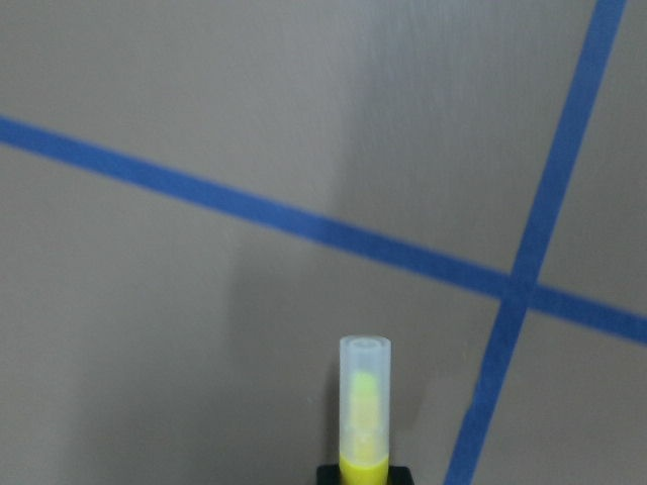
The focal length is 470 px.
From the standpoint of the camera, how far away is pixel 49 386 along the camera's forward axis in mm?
190

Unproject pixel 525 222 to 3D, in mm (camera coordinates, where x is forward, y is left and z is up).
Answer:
(175, -76, 7)

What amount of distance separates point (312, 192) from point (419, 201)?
0.040 m

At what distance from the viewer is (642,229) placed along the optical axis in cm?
17.2

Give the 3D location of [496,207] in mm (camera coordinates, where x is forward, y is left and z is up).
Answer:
(175, -65, 12)

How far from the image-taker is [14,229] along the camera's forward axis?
0.611ft

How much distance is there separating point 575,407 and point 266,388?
0.391ft

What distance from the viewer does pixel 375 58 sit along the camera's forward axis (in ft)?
0.571

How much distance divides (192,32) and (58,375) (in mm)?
146

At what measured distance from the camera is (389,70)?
0.571 feet

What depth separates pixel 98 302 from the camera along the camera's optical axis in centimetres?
18.6

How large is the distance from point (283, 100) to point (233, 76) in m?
0.021

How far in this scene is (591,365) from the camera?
176mm

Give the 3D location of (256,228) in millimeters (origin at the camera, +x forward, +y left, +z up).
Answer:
(181, 26, 5)

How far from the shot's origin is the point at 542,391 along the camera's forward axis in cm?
17.8

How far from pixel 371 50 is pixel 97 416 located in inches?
7.11

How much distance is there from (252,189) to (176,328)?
6.3 centimetres

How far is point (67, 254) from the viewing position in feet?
0.609
